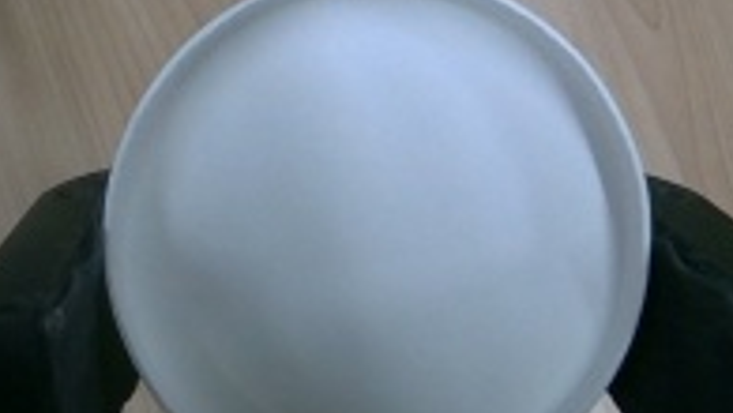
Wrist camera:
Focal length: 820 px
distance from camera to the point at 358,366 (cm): 8.4
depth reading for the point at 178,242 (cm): 8.4
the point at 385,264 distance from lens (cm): 8.5
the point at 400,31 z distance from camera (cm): 8.4
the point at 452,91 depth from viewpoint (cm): 8.5
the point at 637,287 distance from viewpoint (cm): 8.5
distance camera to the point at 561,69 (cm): 8.5
